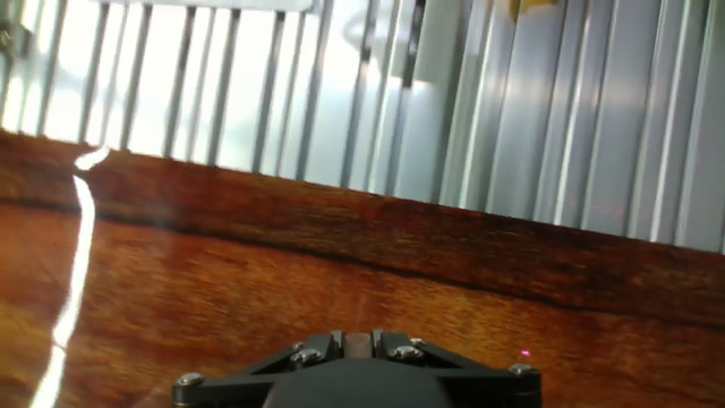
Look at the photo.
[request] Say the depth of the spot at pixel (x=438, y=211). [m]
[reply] Roughly 0.442 m
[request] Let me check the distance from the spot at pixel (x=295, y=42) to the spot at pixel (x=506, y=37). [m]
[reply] Roughly 0.187 m
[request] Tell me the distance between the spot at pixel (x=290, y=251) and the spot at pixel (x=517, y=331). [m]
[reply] Roughly 0.205 m
